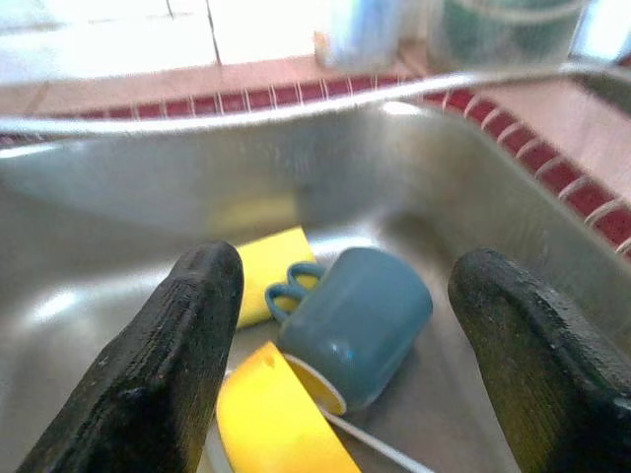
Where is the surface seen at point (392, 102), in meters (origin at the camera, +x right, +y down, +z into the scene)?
(0.052, -0.092, 0.282)

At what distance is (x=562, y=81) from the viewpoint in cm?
28.0

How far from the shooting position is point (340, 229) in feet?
1.159

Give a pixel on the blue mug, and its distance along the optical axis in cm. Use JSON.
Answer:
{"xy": [359, 315], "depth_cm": 24.0}

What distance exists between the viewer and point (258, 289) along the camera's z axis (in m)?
0.310

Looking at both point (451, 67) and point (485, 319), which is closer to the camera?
point (485, 319)

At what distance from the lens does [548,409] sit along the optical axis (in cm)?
6.5

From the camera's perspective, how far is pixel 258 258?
0.331m

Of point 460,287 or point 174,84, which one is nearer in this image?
point 460,287

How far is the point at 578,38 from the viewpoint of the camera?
30.2 cm

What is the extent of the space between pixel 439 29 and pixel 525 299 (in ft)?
0.811

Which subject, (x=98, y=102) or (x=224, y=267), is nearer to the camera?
(x=224, y=267)

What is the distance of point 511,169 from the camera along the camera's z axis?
0.763 ft

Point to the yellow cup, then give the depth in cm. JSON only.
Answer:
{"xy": [277, 419], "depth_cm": 17.6}

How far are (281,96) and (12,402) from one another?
0.938 feet

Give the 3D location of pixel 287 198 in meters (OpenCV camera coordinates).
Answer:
(-0.026, -0.028, 0.325)

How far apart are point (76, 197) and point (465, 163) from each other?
273 millimetres

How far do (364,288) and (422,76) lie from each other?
161mm

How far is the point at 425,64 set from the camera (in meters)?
0.289
